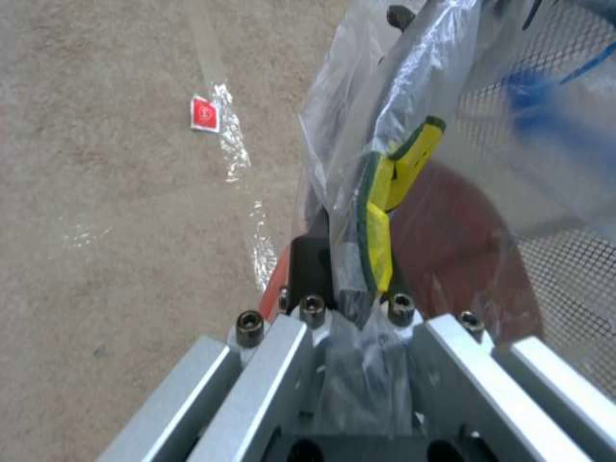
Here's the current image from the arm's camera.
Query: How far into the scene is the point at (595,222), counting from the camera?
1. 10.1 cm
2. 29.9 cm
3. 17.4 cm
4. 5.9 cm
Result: 3.
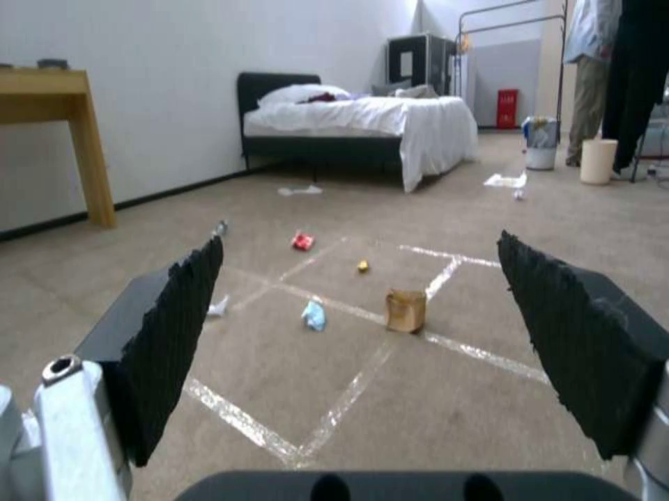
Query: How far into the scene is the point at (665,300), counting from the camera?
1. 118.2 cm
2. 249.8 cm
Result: 1.
